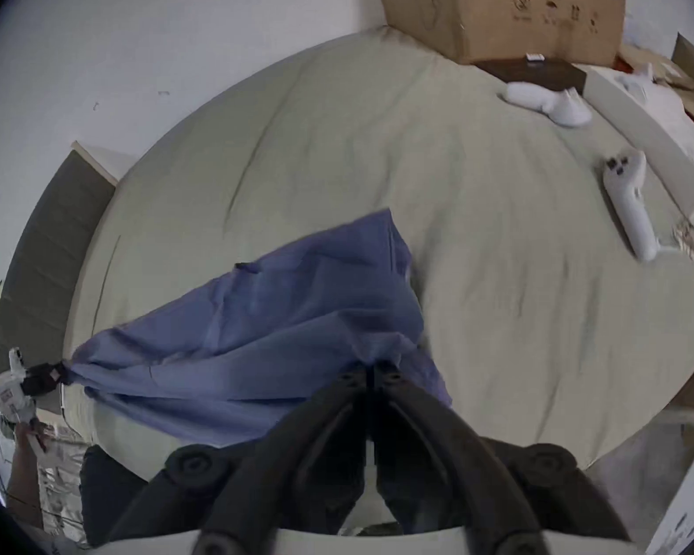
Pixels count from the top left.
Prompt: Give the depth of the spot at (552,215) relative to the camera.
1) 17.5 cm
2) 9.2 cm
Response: 1

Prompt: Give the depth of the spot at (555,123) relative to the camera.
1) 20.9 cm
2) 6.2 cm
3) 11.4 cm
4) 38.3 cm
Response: 1

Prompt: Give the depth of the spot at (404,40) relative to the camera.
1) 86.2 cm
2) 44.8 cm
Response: 2

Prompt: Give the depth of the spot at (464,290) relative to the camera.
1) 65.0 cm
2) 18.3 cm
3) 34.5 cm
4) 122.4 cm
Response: 2

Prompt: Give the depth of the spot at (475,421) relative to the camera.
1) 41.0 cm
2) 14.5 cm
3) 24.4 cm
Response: 2

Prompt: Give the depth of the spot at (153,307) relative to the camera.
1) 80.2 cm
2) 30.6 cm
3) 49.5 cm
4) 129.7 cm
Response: 2

